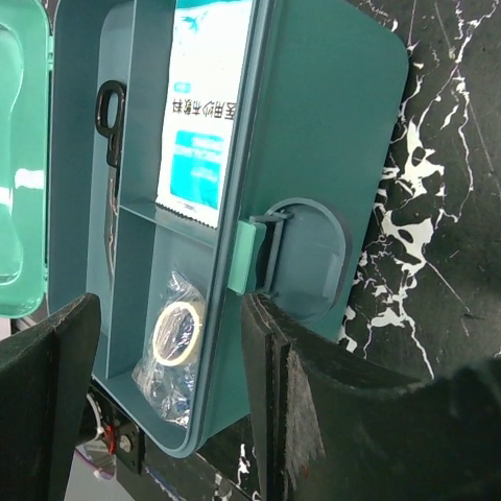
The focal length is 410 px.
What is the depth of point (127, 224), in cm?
21.3
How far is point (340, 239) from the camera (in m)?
0.138
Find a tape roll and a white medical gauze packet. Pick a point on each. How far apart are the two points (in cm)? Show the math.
Tape roll: pixel (175, 339), depth ~ 19.6 cm
White medical gauze packet: pixel (210, 30), depth ~ 17.5 cm
Gap across the image ~ 13.7 cm
Depth gap = 19.6 - 17.5 = 2.1 cm
Straight-line distance = sqrt(gap across the image**2 + depth gap**2) = sqrt(13.7**2 + 2.1**2) = 13.9 cm
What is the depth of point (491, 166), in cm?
19.2
